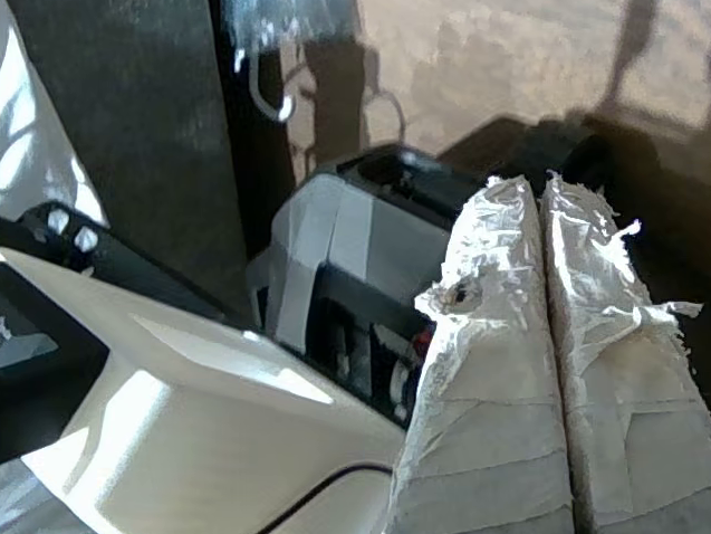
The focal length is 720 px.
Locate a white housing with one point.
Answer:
(205, 401)

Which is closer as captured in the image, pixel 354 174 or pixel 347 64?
pixel 354 174

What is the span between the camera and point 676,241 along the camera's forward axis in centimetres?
67.4

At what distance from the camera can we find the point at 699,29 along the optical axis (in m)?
0.563

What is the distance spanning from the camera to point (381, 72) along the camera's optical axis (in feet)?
2.857

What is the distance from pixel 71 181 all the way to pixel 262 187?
1.068ft

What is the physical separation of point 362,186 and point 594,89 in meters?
0.263

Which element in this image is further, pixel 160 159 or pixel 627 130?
pixel 160 159

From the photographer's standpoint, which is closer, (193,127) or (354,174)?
(354,174)

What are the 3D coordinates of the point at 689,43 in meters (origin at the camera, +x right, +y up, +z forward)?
(0.286, 0.192, 0.575)

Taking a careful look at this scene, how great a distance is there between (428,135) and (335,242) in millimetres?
284

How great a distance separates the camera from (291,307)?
744mm

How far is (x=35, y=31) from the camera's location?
755 mm

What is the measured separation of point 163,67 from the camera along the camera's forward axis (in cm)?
87.0

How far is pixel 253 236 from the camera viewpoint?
113.0 centimetres

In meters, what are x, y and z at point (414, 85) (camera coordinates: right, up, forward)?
(0.072, 0.212, 0.839)

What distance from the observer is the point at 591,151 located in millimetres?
664

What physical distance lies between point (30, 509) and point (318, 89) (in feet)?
2.194
